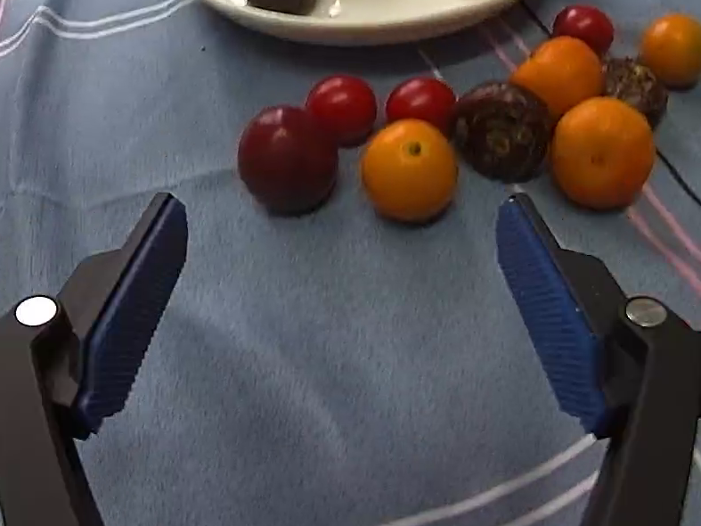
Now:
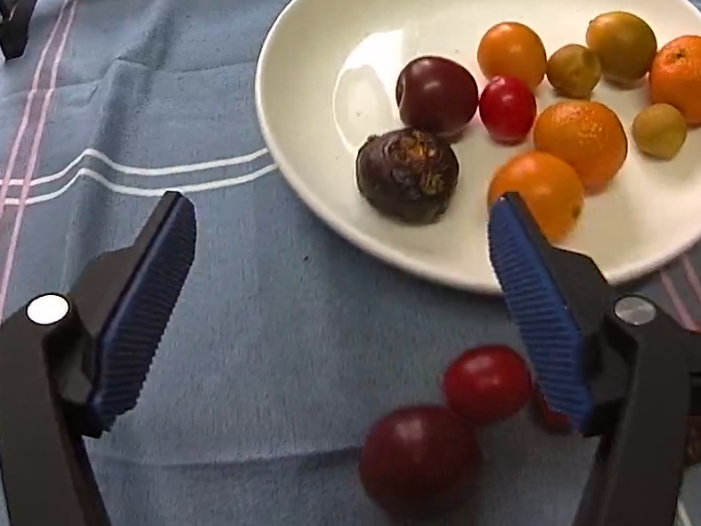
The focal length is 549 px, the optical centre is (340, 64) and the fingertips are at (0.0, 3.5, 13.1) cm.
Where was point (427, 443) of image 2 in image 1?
[288, 130]
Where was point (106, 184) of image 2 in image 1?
[54, 31]
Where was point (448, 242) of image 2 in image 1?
[313, 21]
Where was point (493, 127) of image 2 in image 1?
out of view
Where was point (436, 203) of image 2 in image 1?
out of view
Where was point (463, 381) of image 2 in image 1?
[321, 97]
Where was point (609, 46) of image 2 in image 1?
out of view
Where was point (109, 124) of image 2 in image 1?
out of view
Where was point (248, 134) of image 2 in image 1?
out of view
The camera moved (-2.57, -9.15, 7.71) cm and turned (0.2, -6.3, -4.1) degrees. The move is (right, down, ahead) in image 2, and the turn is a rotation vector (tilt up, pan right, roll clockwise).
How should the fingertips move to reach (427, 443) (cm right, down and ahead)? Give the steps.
In image 1: (288, 130)
Lens distortion: too large to triangulate
Depth ~ 13.3 cm
Right of the camera ~ 2.6 cm
Down from the camera ~ 11.2 cm
Offset = (right, down, depth) - fingertips = (2.6, 11.2, 13.3) - (0.0, 3.5, 13.1) = (2.6, 7.7, 0.2) cm
Would closing now pinch that exact spot? no
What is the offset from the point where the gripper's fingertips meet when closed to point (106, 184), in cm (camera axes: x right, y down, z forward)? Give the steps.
In image 1: (54, 31)
Lens distortion: too large to triangulate
Depth ~ 25.1 cm
Right of the camera ~ -11.7 cm
Down from the camera ~ 6.0 cm
Offset = (right, down, depth) - fingertips = (-11.7, 6.0, 25.1) - (0.0, 3.5, 13.1) = (-11.7, 2.5, 12.0) cm
Would closing now pinch that exact spot? no
